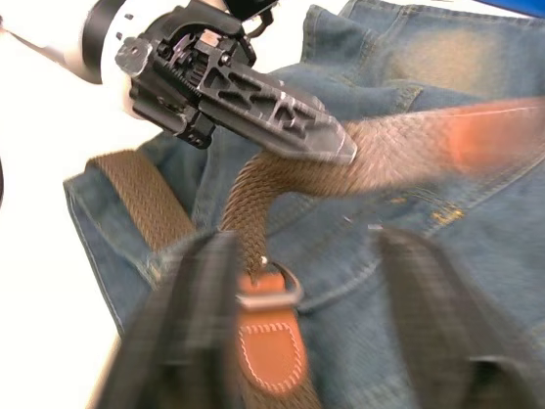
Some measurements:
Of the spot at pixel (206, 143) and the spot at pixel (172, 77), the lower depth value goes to the spot at pixel (172, 77).
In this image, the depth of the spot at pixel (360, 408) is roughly 6.9 inches.
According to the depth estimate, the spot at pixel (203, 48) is 6.4 inches from the camera.
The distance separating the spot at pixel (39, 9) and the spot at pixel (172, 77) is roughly 3.3 inches.
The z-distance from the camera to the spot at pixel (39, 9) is 7.2 inches.
